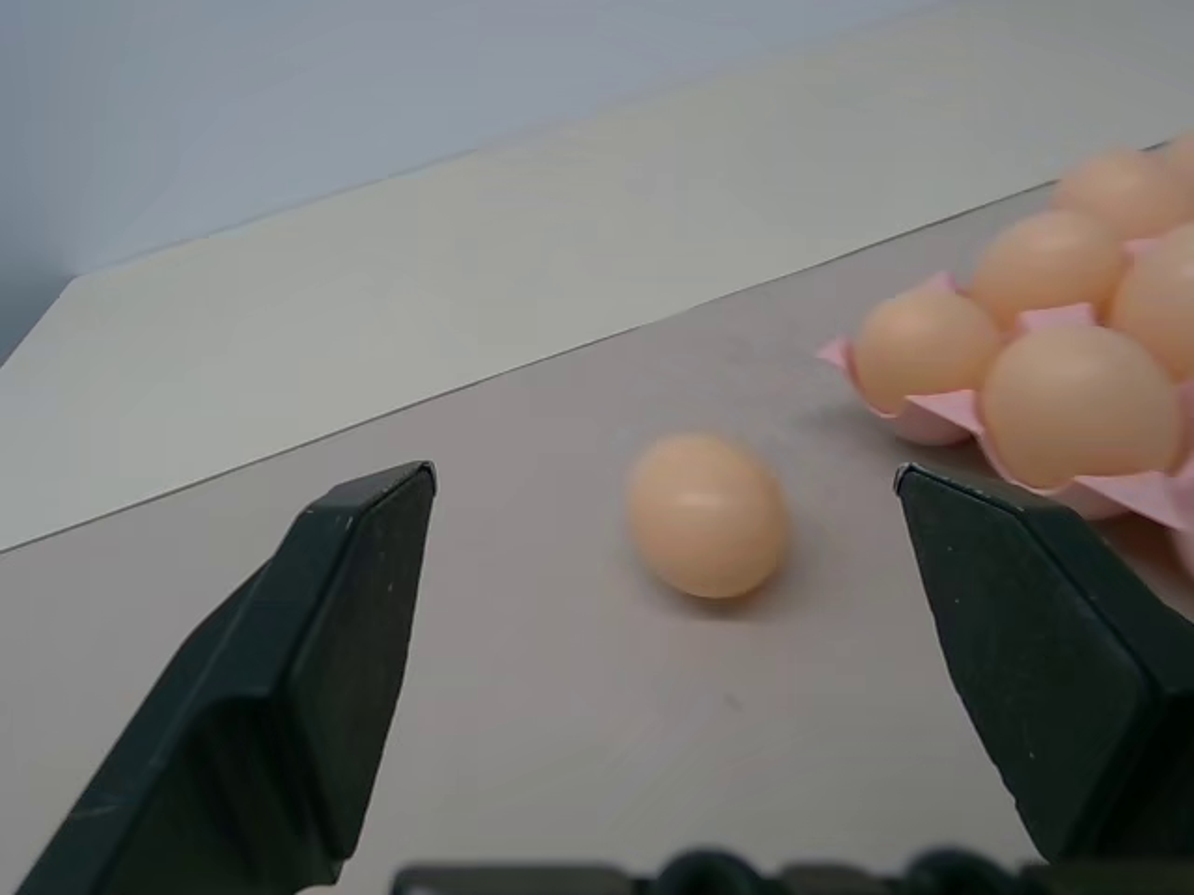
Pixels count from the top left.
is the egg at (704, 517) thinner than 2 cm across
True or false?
False

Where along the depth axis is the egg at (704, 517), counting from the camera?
17.6 cm

